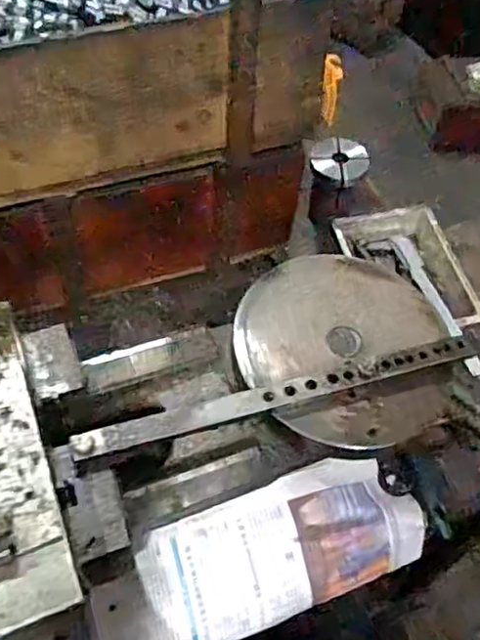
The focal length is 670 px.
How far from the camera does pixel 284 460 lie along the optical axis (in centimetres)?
54.7

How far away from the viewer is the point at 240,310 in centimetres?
58.2

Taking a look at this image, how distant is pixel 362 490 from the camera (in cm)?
62.6

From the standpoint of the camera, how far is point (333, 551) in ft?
1.97

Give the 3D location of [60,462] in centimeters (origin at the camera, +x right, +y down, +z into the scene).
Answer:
(-13.0, 10.3, 49.0)

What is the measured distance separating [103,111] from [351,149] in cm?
32.3

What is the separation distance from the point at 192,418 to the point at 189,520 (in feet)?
0.39

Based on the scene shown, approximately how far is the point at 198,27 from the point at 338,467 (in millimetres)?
410

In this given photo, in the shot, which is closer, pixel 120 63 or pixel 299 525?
pixel 120 63

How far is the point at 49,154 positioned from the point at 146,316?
24.2 cm

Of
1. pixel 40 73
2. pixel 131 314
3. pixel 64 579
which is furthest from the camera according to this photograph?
pixel 131 314

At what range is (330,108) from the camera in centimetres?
99.9

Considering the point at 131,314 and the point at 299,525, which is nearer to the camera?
the point at 299,525

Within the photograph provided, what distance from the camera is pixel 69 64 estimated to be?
523mm

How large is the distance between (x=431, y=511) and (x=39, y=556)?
382 mm

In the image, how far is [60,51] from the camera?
0.51 meters

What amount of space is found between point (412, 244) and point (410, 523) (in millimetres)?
327

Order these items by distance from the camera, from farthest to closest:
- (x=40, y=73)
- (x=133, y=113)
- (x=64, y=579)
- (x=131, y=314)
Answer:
(x=131, y=314), (x=133, y=113), (x=40, y=73), (x=64, y=579)

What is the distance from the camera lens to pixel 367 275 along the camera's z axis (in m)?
0.62

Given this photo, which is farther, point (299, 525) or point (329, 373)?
point (299, 525)

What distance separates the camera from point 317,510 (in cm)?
60.1

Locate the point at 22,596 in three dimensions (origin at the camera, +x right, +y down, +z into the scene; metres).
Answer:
(-0.124, 0.157, 0.391)

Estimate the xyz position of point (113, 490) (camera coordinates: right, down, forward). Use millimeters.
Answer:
(-90, 122, 487)
